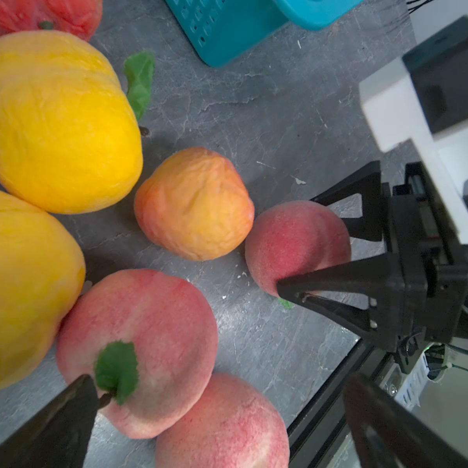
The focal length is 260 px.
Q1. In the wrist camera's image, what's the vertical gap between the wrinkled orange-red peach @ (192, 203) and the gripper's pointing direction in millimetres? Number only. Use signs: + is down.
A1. -39

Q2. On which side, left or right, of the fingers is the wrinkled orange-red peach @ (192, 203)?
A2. left

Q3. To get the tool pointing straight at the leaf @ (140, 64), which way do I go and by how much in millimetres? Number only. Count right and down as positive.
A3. [-42, -102]

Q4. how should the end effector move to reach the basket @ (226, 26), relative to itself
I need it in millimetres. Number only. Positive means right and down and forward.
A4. [5, -127, 158]

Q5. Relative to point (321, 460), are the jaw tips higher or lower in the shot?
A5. higher

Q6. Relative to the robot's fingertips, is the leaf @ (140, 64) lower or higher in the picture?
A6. higher

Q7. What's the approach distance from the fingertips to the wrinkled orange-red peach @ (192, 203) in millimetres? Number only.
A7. 73

